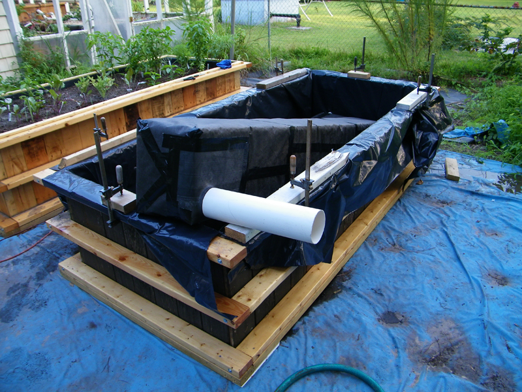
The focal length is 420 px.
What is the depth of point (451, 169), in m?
3.22
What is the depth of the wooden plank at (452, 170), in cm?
324.0
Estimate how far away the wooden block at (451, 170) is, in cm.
324.0
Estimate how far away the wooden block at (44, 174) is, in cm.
207.3
